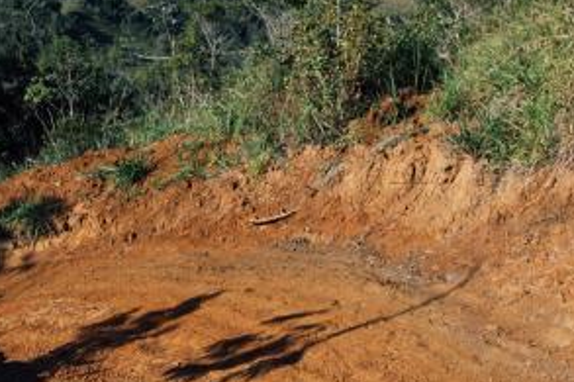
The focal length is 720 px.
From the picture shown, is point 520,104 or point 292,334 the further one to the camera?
point 520,104

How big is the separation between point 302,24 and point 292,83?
626 millimetres

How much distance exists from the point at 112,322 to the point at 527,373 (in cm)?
292

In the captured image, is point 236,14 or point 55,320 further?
point 236,14

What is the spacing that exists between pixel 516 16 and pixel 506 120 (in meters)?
1.46

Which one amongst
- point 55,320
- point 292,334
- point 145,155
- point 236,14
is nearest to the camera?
point 292,334

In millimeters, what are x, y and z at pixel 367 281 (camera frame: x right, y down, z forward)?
(568, 654, 5218)

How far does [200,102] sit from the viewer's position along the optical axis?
8838mm

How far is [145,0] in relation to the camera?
77135 mm

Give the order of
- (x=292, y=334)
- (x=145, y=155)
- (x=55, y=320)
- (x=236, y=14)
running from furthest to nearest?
(x=236, y=14), (x=145, y=155), (x=55, y=320), (x=292, y=334)

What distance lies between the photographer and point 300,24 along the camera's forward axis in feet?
24.2

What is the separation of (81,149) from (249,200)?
3668 mm

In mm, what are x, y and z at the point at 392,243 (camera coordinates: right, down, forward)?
(810, 420, 5697)

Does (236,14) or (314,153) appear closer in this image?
(314,153)

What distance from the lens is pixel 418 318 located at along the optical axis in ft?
15.2

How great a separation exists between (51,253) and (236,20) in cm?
3695

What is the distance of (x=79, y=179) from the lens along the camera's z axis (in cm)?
766

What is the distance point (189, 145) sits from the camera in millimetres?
7644

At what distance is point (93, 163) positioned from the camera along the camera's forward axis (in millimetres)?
7957

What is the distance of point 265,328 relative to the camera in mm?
4776

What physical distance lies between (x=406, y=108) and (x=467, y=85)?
0.78 metres

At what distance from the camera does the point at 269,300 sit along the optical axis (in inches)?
203

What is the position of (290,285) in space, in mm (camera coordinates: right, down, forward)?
(23, 706, 5349)
